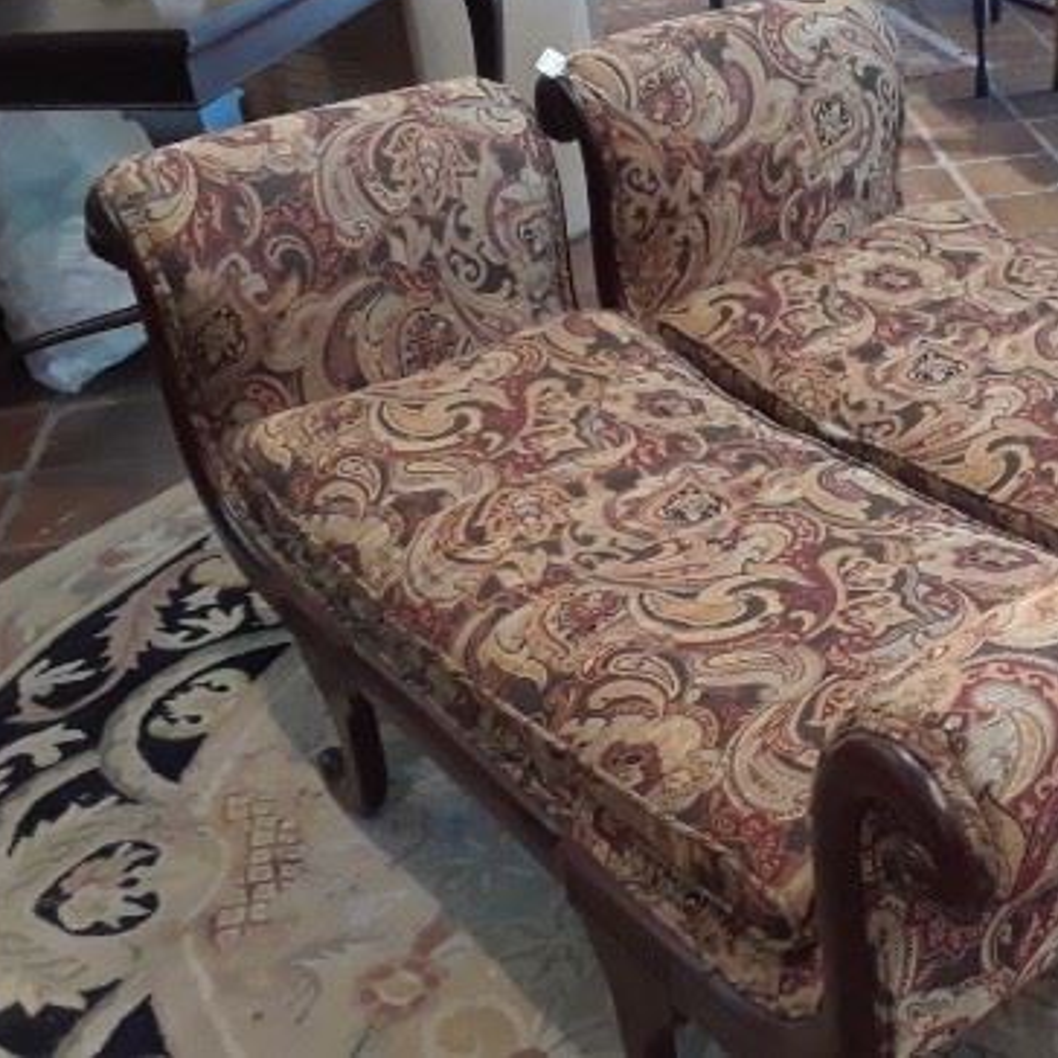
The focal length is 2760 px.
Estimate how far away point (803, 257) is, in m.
2.96
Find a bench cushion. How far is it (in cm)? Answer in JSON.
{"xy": [623, 588], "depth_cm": 233.4}
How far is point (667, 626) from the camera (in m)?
2.28
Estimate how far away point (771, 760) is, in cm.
213.9
